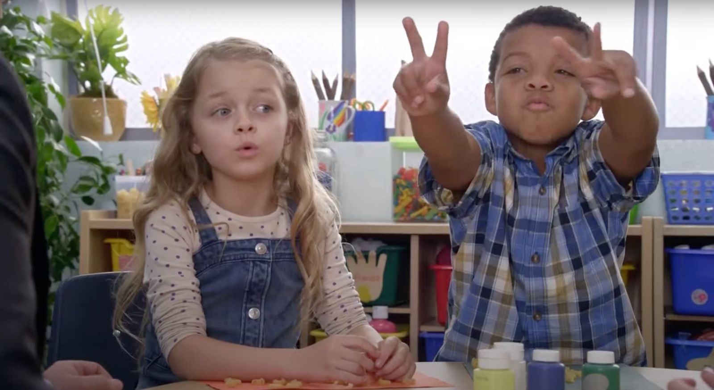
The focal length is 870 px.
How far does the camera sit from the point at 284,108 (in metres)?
1.35

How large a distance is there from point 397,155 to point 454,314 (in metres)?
1.49

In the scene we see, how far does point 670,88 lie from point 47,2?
7.34 feet

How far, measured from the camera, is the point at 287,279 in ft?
4.32

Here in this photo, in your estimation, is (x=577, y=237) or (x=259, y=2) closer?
(x=577, y=237)

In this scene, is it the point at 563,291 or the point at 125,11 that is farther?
the point at 125,11

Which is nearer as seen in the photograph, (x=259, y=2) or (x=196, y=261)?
(x=196, y=261)

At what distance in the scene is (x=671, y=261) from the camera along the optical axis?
8.02 ft

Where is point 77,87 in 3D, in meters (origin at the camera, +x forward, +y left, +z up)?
(3.29, 1.05, 0.41)

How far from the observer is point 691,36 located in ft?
9.68

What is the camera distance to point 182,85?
1380 mm

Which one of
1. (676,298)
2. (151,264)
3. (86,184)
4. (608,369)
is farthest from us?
(86,184)

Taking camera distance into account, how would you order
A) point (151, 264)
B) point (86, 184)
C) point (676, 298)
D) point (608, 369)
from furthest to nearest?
1. point (86, 184)
2. point (676, 298)
3. point (151, 264)
4. point (608, 369)

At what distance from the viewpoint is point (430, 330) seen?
2527 millimetres

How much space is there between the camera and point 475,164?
1314 millimetres

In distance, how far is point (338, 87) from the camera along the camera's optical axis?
312cm

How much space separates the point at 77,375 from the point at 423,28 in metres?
2.32

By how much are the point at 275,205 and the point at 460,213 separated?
0.96 feet

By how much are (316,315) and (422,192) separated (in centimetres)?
25

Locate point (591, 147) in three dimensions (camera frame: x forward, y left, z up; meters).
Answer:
(1.34, -0.36, 0.07)

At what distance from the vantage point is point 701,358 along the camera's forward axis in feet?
7.47

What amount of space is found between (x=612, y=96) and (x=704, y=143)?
5.99 feet

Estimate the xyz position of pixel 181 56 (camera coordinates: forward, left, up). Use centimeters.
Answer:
(324, 65, 51)
